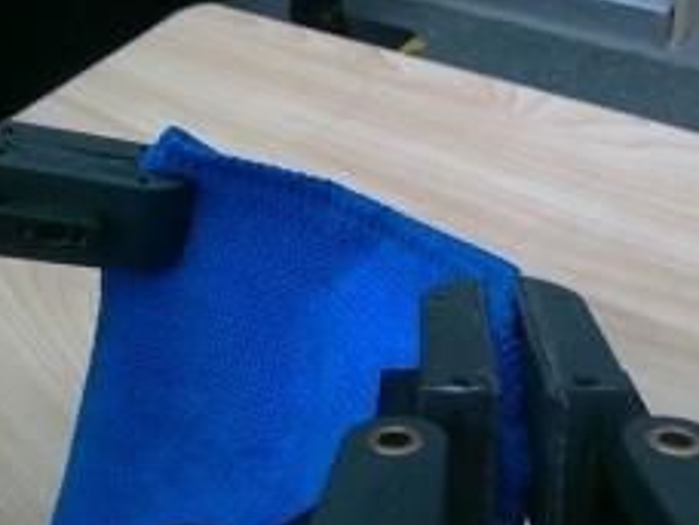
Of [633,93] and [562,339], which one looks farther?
[633,93]

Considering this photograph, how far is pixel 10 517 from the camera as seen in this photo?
0.878ft

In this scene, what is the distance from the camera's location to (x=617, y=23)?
1388mm

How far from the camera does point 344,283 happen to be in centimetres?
14.6

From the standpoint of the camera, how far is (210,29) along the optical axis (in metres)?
0.51

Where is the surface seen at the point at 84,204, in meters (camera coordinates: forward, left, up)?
(0.149, 0.055, 0.012)

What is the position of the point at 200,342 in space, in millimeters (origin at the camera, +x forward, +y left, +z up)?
(156, 33, -18)

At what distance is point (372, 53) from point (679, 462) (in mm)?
407

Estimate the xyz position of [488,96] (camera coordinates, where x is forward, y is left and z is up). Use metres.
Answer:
(0.380, -0.081, 0.095)

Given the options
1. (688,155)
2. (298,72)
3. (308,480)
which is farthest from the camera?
(298,72)

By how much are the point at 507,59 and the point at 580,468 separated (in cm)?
146.5

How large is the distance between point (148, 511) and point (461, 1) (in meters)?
1.67

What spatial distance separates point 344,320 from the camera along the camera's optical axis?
0.14m

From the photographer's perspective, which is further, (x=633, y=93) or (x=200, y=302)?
(x=633, y=93)

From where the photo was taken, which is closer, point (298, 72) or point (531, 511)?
point (531, 511)

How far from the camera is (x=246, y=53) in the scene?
472 millimetres

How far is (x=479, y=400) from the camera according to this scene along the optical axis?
0.07 meters

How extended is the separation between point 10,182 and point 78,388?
0.593 feet

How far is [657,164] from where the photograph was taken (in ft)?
1.02

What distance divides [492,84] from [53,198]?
0.29 m

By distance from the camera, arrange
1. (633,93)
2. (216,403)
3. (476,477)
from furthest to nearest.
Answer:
(633,93), (216,403), (476,477)

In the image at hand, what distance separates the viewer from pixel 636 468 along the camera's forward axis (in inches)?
2.45
